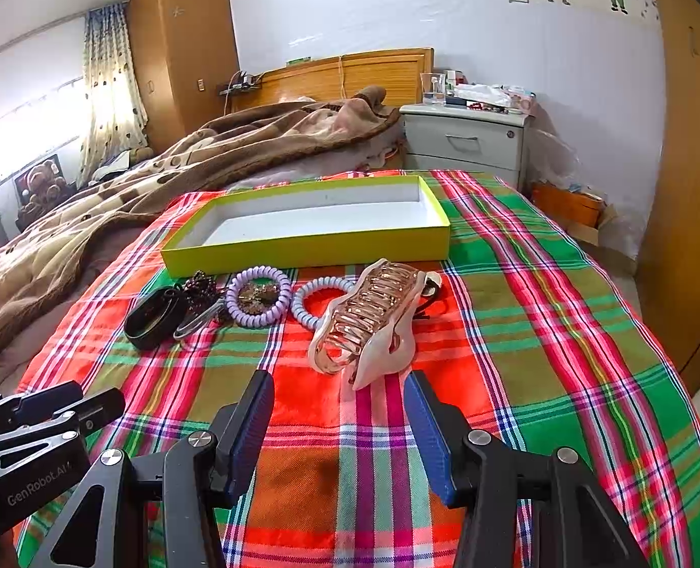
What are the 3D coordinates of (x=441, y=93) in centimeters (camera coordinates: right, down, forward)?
(30.1, -61.8, 84.7)

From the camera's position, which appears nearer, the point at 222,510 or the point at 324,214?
the point at 222,510

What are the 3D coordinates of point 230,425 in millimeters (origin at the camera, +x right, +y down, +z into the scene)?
(-35, 41, 79)

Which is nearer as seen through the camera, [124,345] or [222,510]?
[222,510]

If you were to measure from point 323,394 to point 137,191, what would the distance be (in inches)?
37.03

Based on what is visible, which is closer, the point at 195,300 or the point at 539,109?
the point at 195,300

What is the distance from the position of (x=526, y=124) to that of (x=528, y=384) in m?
0.901

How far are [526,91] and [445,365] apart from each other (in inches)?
47.79

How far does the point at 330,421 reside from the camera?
0.150 meters

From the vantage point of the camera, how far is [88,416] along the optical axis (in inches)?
4.04

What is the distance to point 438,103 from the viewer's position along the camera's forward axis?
860 mm

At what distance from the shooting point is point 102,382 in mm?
174

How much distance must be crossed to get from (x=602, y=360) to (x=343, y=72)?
5.265ft

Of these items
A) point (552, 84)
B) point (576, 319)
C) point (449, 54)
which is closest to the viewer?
point (576, 319)

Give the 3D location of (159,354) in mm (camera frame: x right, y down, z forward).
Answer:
(-143, 52, 199)

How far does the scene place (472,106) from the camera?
83.9 centimetres

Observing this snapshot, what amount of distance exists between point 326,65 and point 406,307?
164.4 centimetres

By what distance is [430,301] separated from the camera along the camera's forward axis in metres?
0.222

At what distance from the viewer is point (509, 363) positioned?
0.562 ft

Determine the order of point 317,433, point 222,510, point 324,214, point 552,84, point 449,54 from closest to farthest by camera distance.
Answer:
point 222,510 < point 317,433 < point 324,214 < point 552,84 < point 449,54

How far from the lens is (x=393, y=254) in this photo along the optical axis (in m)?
0.268

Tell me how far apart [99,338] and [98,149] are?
2.532 meters

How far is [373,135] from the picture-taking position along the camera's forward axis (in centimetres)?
81.7
